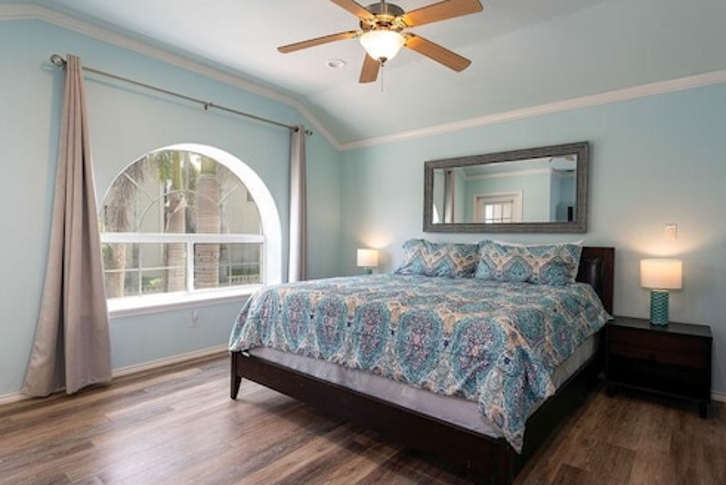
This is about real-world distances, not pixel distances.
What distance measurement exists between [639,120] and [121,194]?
4648mm

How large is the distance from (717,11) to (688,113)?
767 mm

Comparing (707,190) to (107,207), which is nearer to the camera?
(707,190)

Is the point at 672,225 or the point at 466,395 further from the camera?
the point at 672,225

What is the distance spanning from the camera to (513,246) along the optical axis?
11.7 feet

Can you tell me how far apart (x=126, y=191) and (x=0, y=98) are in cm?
112

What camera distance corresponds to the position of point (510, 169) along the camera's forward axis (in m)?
3.96

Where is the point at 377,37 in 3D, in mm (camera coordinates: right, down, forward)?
(86, -1076, 2093)

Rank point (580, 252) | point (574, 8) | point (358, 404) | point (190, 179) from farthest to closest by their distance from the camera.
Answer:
point (190, 179), point (580, 252), point (574, 8), point (358, 404)

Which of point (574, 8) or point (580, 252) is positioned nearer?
point (574, 8)

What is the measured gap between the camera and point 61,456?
2267 mm

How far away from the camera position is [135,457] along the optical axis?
2248 mm

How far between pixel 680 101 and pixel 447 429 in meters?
3.16

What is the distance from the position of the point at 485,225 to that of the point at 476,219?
0.43ft

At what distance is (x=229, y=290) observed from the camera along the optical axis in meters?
4.54

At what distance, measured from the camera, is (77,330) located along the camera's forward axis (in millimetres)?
3104

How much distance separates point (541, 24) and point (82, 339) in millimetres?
4245

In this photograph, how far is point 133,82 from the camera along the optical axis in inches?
137

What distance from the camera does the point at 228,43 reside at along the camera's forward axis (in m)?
3.48

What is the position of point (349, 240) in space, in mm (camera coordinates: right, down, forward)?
(-159, -29, 5409)

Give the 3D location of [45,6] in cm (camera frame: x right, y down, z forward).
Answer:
(-226, -169, 301)

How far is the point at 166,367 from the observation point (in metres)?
3.73

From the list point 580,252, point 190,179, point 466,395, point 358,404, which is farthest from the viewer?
point 190,179
